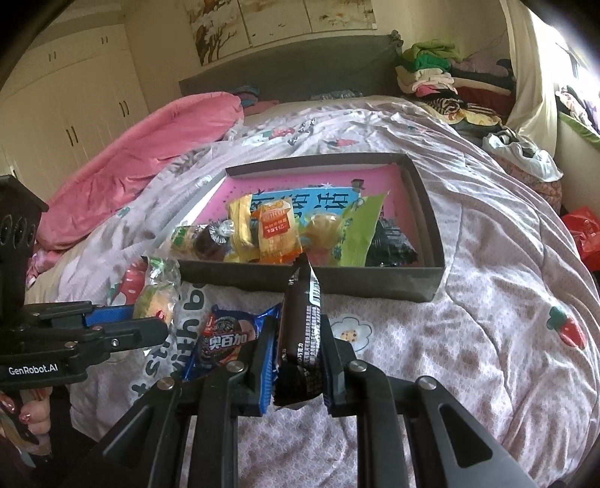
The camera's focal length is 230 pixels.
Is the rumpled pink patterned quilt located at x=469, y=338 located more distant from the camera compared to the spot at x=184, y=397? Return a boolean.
true
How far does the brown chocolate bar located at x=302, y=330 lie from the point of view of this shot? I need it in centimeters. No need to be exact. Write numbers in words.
ten centimetres
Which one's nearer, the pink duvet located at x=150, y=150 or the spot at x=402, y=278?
the spot at x=402, y=278
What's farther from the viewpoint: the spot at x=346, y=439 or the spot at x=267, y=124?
the spot at x=267, y=124
